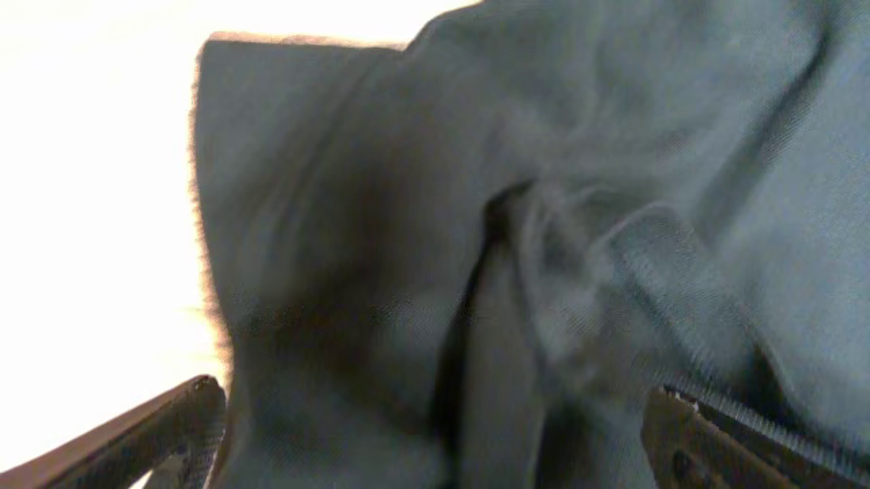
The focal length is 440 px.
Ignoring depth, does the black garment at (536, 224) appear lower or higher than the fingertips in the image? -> higher
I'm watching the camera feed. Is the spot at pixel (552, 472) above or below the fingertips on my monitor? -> below
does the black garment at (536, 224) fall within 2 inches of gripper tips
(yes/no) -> no
